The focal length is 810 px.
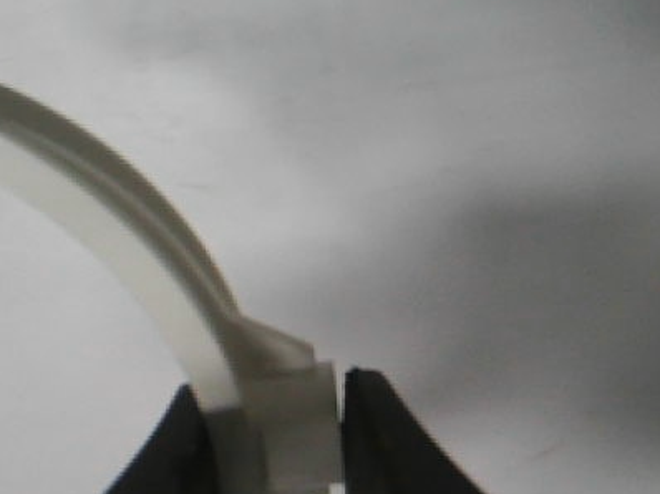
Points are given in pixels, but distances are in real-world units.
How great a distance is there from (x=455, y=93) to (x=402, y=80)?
12 mm

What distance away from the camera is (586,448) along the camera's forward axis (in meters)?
0.205

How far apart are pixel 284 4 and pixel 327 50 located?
15 mm

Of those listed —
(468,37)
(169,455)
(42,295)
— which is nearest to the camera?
(169,455)

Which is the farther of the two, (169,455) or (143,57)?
(143,57)

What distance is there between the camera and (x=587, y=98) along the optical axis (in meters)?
0.187

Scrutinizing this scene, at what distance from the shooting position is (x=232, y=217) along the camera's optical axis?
199 millimetres

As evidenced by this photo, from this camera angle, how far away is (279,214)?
198 millimetres

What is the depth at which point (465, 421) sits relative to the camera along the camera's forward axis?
0.206 metres

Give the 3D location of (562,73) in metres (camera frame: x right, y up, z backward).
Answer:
(0.052, 0.039, -0.186)

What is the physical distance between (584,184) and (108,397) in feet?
0.423

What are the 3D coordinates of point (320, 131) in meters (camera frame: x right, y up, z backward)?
(-0.002, 0.027, -0.193)

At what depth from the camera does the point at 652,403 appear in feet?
0.662

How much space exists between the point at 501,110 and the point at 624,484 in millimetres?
96

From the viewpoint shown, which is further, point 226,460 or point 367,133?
point 367,133

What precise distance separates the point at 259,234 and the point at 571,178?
0.074m

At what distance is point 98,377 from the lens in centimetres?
21.1

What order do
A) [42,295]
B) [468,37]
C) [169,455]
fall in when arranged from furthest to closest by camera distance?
1. [42,295]
2. [468,37]
3. [169,455]

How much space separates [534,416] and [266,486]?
13.3 centimetres

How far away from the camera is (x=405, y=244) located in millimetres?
198

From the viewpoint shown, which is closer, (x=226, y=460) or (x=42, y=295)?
(x=226, y=460)

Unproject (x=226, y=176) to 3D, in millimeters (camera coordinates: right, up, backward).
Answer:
(-25, 17, -197)

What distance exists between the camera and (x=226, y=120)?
0.637 feet
